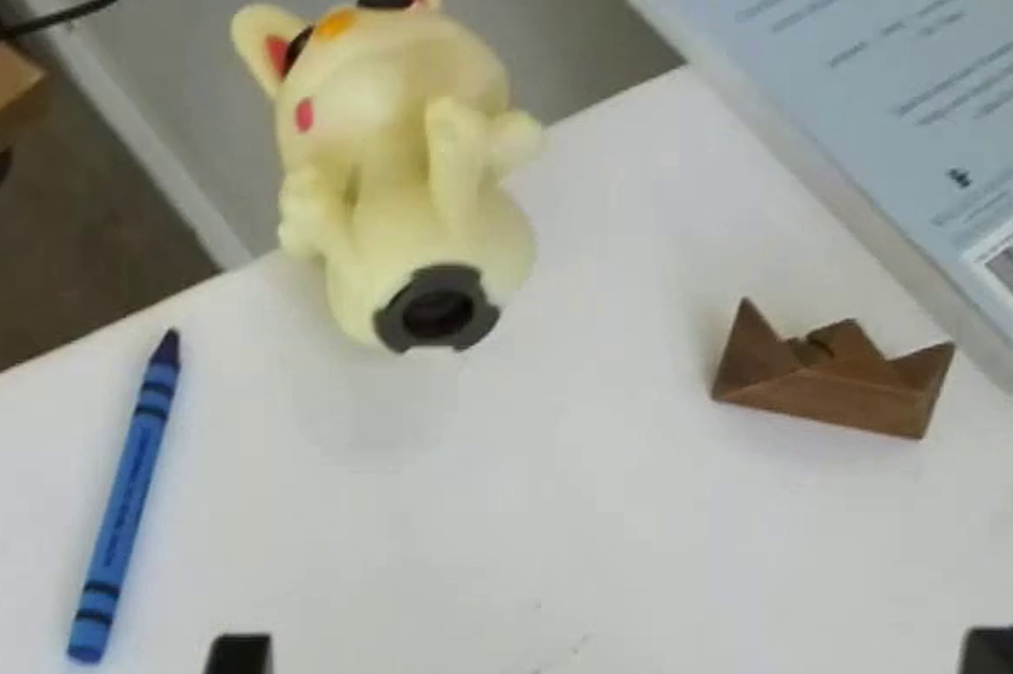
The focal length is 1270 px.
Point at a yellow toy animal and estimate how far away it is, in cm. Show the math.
Pixel: (401, 132)
Endpoints: (278, 232), (505, 74)
Apparent span = √((505 − 278)² + (232 − 74)²) = 277 px
Real span ≈ 6.5 cm
Distance from the camera = focal length × real span ÷ apparent span = 1270 × 6.5 ÷ 277 = 29.8 cm
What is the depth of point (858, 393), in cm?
33.2
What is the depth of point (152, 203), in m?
1.58
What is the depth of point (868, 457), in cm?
34.2
